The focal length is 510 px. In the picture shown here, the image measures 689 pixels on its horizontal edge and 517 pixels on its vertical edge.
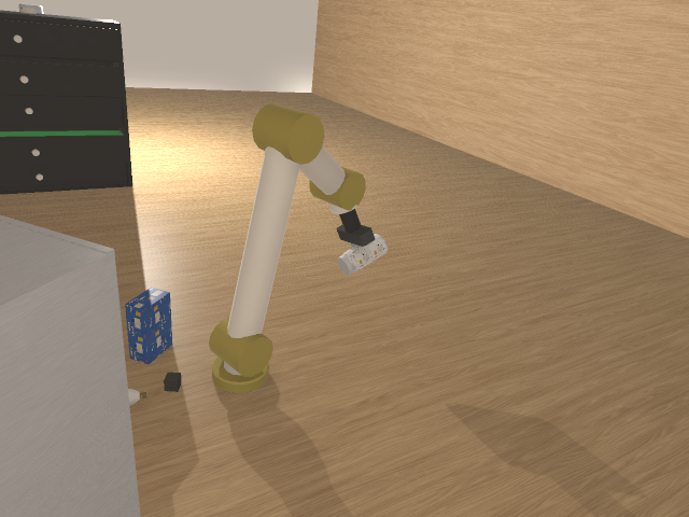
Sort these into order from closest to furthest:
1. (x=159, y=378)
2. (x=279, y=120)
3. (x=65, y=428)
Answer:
(x=65, y=428), (x=279, y=120), (x=159, y=378)

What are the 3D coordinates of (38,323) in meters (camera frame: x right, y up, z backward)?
(-0.303, -0.064, -0.500)

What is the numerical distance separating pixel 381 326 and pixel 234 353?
0.544 meters

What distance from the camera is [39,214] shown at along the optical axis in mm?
2079

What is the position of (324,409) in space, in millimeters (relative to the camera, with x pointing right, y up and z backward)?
(-49, -370, -1236)

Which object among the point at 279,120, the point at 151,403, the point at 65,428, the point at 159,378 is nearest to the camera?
the point at 65,428

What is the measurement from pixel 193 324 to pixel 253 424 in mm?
449

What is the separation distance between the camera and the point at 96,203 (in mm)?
2258

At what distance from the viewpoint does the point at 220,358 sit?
1.316 m

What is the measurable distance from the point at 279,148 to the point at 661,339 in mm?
1458

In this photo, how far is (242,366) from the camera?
1217 millimetres

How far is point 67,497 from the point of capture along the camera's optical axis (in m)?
0.602

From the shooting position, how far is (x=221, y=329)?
125.7cm

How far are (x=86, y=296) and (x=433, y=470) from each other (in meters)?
0.841

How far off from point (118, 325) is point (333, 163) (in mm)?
787

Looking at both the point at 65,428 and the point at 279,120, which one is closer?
the point at 65,428

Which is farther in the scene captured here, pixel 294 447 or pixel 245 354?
pixel 245 354

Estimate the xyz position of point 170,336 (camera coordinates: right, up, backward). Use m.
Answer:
(-0.476, -0.213, -1.382)

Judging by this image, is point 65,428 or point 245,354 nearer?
point 65,428

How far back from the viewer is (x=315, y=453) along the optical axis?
1.109m

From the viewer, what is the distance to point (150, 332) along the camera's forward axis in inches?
50.64

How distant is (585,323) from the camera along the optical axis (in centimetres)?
175.5

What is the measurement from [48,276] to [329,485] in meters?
0.744
